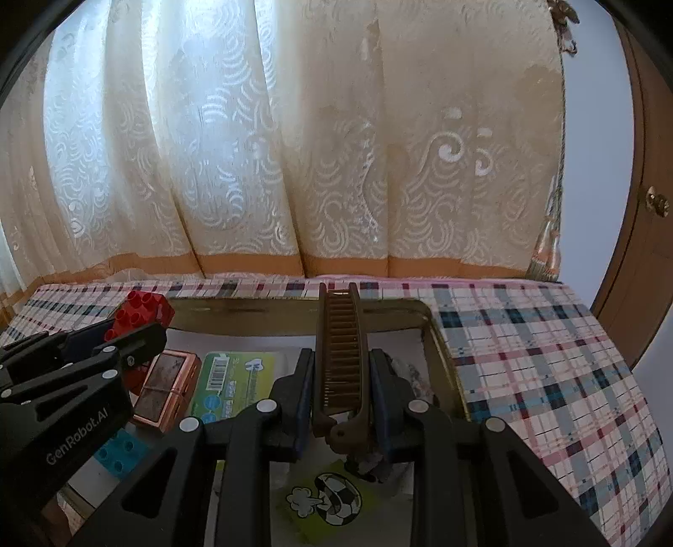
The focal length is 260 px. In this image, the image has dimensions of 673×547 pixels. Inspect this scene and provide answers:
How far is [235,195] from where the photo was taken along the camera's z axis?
0.25 meters

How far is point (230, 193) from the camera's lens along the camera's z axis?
246 millimetres

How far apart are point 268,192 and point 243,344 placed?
152mm

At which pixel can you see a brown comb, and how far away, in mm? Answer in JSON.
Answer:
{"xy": [341, 362], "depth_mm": 110}

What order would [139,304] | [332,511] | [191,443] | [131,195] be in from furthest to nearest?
[131,195] → [139,304] → [332,511] → [191,443]

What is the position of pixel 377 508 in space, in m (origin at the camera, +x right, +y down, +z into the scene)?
(0.017, 0.099, 0.085)

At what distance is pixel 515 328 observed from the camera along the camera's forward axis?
0.735 ft

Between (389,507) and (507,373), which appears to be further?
(507,373)

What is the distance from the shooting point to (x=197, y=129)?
0.652 feet

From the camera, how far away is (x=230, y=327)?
0.697 ft

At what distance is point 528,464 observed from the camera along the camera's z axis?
44 millimetres

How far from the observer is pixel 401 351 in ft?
0.63

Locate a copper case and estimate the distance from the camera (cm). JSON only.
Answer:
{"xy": [165, 389], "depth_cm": 14.9}

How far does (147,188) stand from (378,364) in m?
0.32

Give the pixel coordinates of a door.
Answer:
(648, 253)

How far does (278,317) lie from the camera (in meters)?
0.20

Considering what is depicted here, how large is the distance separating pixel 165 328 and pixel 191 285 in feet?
0.65

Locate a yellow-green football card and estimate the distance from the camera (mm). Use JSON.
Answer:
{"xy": [323, 501], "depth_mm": 89}

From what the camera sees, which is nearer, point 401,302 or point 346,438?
point 346,438

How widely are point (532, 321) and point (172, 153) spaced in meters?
0.45

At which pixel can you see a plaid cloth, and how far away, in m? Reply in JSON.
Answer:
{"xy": [547, 362], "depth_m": 0.182}

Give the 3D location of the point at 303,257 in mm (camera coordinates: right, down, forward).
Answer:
(-43, -38, 306)
